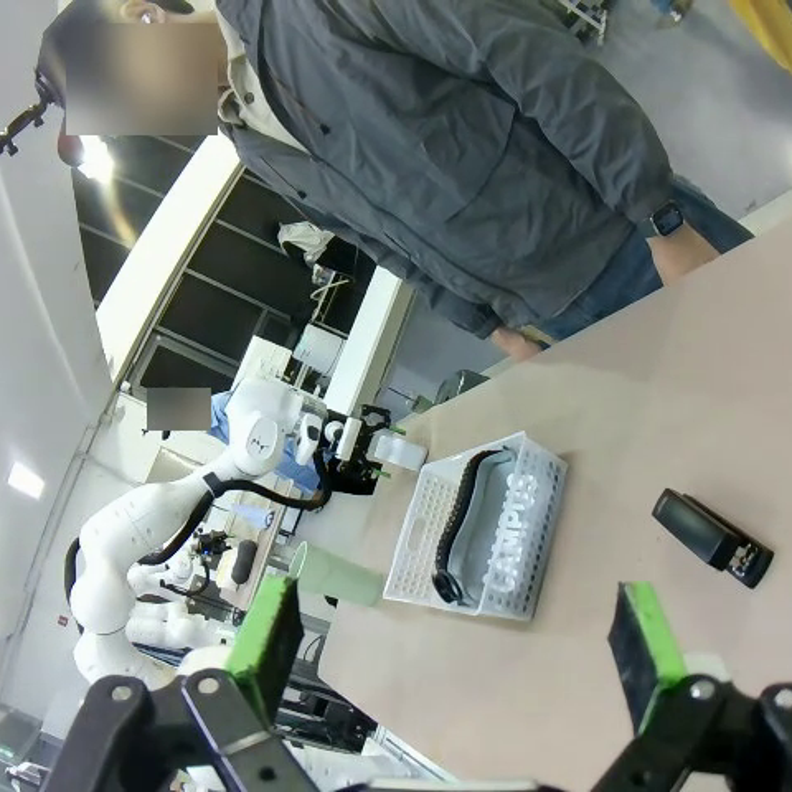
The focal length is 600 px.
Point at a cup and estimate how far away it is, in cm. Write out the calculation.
Location: (334, 578)
Endpoints: (292, 562), (381, 597)
Apparent size = √((381 - 292)² + (597 - 562)²) = 96 px
Real size ≈ 17.1 cm
Depth = focal length · real size / apparent size = 600 · 17.1 / 96 = 106.9 cm
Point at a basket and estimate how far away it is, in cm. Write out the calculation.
Location: (505, 532)
Endpoints: (456, 612), (498, 439)
Apparent size = √((498 - 456)² + (612 - 439)²) = 178 px
Real size ≈ 21.2 cm
Depth = focal length · real size / apparent size = 600 · 21.2 / 178 = 71.5 cm
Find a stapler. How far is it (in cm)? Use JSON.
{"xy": [711, 538], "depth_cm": 39.6}
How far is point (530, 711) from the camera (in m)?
0.554
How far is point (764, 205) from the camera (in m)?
1.656
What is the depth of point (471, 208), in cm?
70.8
